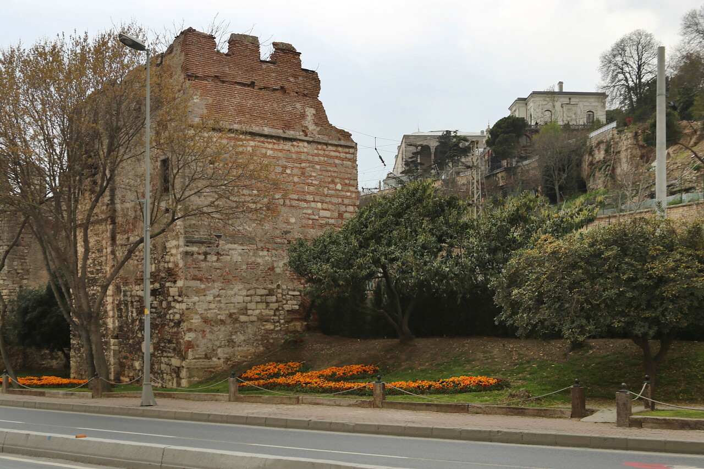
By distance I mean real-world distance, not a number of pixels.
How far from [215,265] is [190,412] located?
7047 mm

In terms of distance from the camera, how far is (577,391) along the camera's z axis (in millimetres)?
11961

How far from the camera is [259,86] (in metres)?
22.8

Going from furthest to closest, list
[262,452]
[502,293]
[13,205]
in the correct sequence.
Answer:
[13,205], [502,293], [262,452]

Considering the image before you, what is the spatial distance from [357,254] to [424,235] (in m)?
2.00

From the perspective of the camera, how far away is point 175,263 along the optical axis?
20984 millimetres

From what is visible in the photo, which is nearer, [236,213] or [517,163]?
[236,213]

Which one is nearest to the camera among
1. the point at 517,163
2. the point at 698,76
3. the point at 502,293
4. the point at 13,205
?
the point at 502,293

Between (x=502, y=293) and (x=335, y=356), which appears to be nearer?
(x=502, y=293)

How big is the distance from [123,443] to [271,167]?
14623 millimetres

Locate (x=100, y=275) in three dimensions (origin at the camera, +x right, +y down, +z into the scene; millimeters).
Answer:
(-10069, 1654, 25750)

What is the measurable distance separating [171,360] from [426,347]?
27.2 feet

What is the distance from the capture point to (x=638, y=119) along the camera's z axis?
179 ft

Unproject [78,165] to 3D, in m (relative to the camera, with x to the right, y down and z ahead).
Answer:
(-8.35, -2.10, 19.59)

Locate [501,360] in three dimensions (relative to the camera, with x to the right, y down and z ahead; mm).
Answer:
(4034, 3390, 17281)

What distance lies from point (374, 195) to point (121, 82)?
8.41 meters

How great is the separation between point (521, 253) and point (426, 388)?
4.22m

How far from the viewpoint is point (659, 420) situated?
10.5 meters

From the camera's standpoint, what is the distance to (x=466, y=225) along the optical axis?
19141 mm

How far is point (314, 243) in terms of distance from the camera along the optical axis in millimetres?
19766

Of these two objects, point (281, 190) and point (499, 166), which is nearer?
point (281, 190)

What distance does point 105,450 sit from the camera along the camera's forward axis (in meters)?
8.62

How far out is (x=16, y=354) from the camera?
113ft
